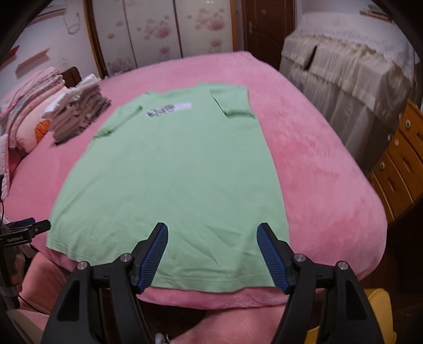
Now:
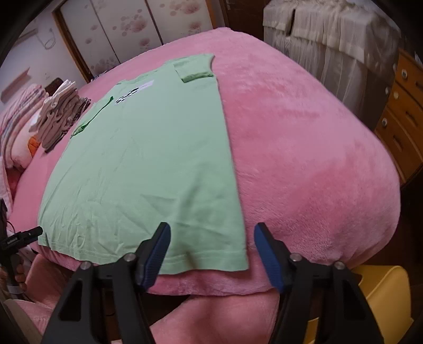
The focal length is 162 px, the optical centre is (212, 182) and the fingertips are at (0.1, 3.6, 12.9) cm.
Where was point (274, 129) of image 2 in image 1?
[311, 185]
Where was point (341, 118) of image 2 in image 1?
[353, 178]
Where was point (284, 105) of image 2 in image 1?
[317, 163]
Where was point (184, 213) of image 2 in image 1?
[249, 245]
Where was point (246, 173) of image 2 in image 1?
[293, 218]
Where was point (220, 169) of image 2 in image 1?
[276, 213]
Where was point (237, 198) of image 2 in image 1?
[288, 236]
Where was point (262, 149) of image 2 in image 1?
[303, 201]
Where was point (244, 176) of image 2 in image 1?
[292, 221]
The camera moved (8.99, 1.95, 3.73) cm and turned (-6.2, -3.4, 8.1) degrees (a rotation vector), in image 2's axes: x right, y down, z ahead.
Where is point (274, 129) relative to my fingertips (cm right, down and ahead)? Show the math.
In image 1: (311, 185)
Lens distortion: too large to triangulate
Depth ≈ 16.5 cm
Right of the camera ≈ 7.0 cm
Down from the camera ≈ -5.9 cm
From the fingertips = (right, down, depth) - fingertips = (7.0, -5.9, 16.5) - (0.1, 3.6, 12.9) = (6.9, -9.5, 3.6) cm
Would the fingertips close on that exact spot? no
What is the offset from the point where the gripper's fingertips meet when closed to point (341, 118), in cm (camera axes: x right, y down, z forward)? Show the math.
In image 1: (353, 178)
Lens distortion: too large to triangulate
Depth ≈ 15.4 cm
Right of the camera ≈ 17.5 cm
Down from the camera ≈ -8.6 cm
From the fingertips = (right, down, depth) - fingertips = (17.5, -8.6, 15.4) - (0.1, 3.6, 12.9) = (17.4, -12.2, 2.5) cm
Would the fingertips close on that exact spot? no
